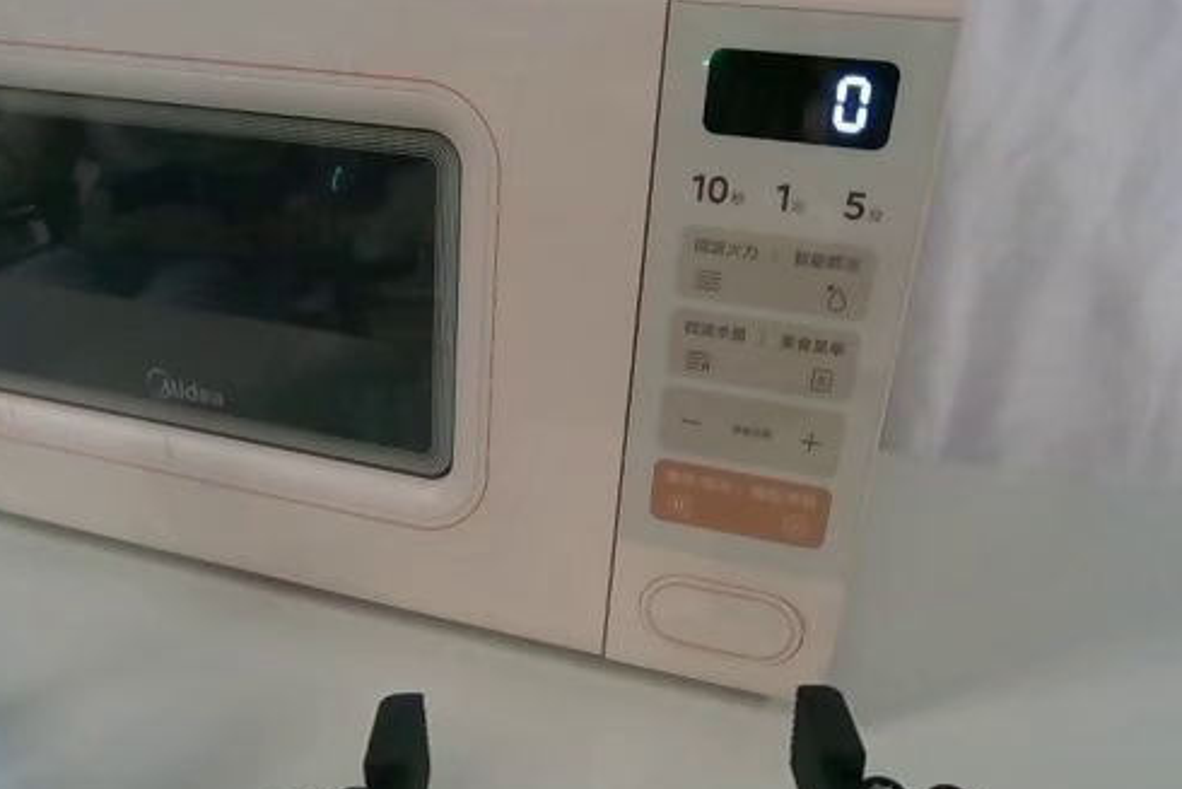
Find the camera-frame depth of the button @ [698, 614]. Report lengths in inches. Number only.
13.3
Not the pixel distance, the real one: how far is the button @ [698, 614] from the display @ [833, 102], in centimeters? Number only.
17.7
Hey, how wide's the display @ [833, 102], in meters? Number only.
0.023
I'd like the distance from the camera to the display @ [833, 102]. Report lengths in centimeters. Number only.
26.7
